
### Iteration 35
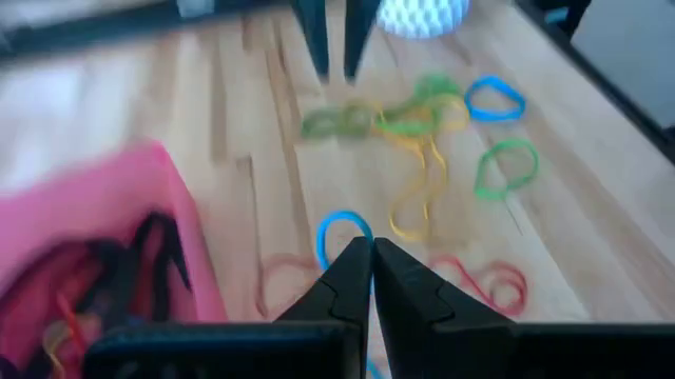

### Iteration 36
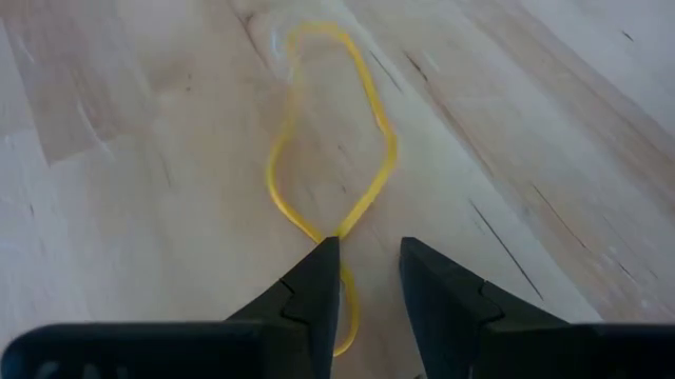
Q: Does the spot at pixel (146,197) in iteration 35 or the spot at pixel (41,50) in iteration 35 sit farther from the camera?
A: spot at pixel (41,50) in iteration 35

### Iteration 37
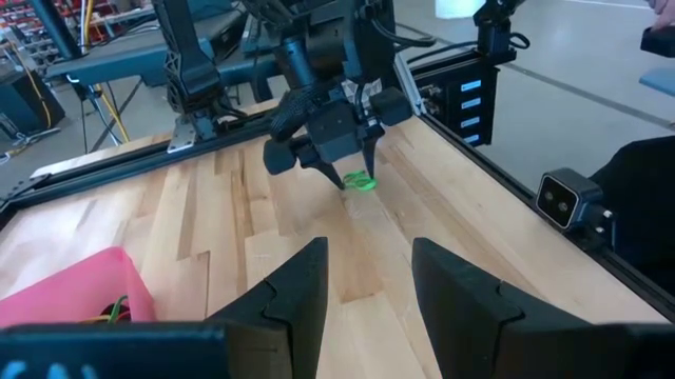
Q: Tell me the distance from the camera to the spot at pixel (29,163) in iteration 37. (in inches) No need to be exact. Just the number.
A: 116
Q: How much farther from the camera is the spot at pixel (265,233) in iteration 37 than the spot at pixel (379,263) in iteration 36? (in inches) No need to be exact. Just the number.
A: 13
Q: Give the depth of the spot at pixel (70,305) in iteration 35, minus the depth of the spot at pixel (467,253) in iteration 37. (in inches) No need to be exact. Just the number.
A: -4
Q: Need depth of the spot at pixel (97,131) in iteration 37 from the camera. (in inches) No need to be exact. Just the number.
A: 129
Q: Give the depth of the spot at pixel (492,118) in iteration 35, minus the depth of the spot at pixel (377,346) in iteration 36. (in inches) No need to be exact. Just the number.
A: 10
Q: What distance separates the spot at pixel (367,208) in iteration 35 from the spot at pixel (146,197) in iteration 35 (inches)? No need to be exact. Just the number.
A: 8
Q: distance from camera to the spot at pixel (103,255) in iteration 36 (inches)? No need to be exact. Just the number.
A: 4
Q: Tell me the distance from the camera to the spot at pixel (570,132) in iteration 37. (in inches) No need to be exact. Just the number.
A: 75
